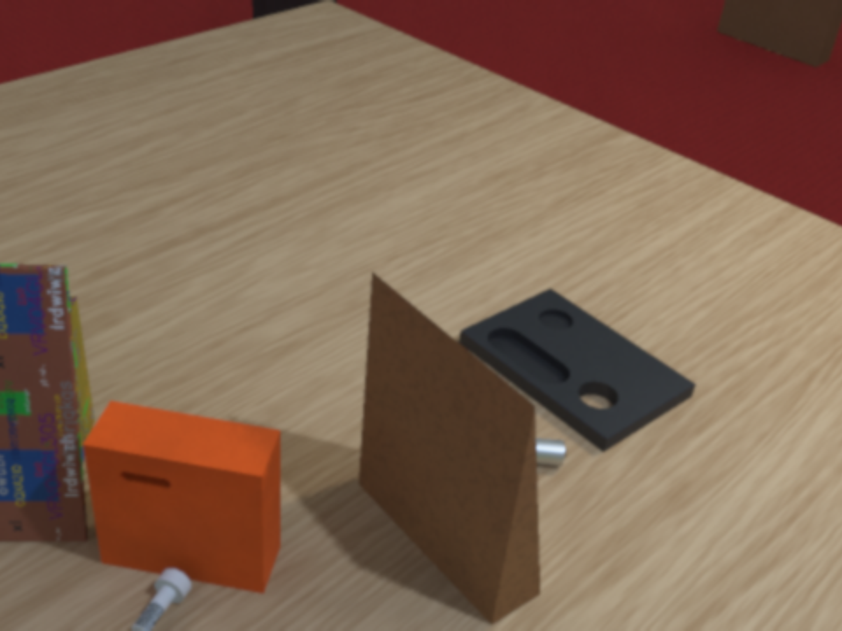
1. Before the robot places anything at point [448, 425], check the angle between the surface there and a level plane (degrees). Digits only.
90
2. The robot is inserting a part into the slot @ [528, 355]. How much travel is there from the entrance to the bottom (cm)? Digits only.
0.7
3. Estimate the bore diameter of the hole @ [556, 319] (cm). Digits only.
2.3
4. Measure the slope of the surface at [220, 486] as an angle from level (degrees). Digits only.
90
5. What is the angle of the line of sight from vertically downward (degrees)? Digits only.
54
